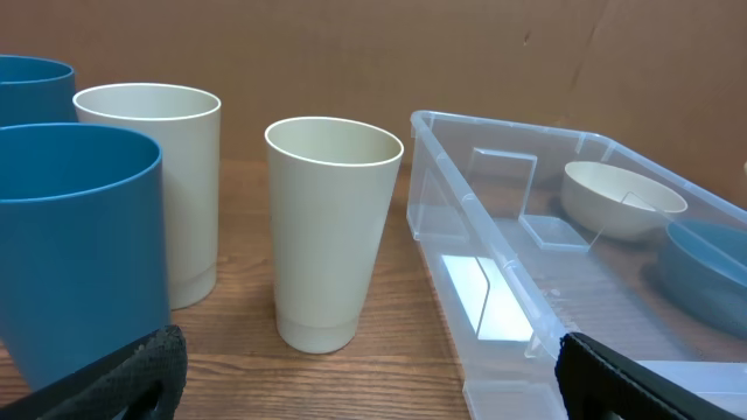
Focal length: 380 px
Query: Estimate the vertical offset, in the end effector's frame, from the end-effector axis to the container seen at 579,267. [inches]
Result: Down: 7.5 inches.
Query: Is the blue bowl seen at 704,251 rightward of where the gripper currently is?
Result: Yes.
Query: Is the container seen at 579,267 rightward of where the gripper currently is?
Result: Yes.
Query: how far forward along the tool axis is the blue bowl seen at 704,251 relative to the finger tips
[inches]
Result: 9.5 inches.
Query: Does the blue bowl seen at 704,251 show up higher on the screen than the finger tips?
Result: Yes.
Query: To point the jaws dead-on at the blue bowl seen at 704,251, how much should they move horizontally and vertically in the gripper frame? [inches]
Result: Right: 12.7 inches / down: 4.9 inches.
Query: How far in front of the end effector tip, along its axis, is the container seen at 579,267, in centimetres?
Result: 31.2 centimetres.
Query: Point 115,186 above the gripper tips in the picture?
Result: Yes.
